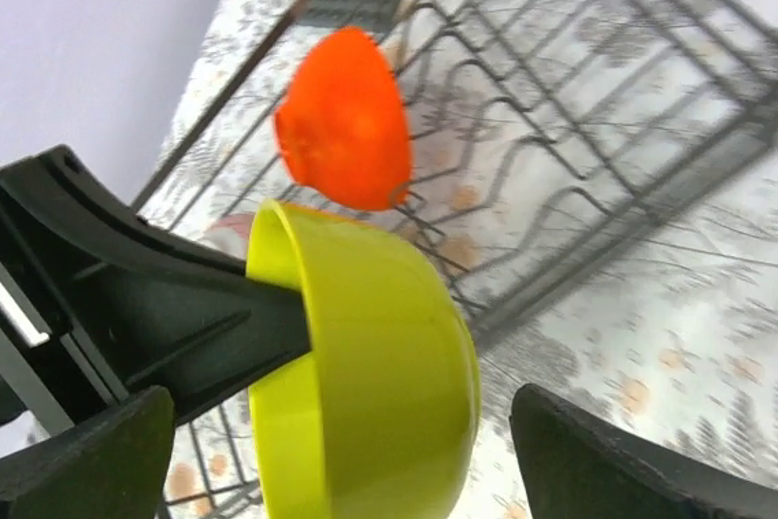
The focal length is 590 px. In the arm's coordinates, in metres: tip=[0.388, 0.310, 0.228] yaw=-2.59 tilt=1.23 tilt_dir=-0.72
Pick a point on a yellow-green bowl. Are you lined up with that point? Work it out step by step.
Yellow-green bowl: pixel (366, 411)
Going straight down, the gripper lands at: (618, 435)
Offset right in the image ≈ 0.014 m, after correcting for the viewing angle (in raw pixels, the point is left of the landing spot)
Offset up in the image ≈ -0.005 m, after correcting for the viewing angle (in raw pixels, the point is above the landing spot)
Image right, in the arm's axes = (cos(yaw), sin(yaw)) = (cos(-2.59), sin(-2.59)) = (-0.852, -0.524)
Image up, in the arm's axes = (-sin(yaw), cos(yaw)) = (0.524, -0.852)
Move = offset right · image right + offset up · image up = 0.014 · (-0.852, -0.524) + (-0.005) · (0.524, -0.852) = (-0.015, -0.003) m
Target = tip + move = (0.388, 0.310) + (-0.015, -0.003) = (0.373, 0.307) m
Distance to move = √((-0.015)² + (-0.003)²) = 0.015 m
Lined up (within 0.02 m)? 0.015 < 0.02, so yes
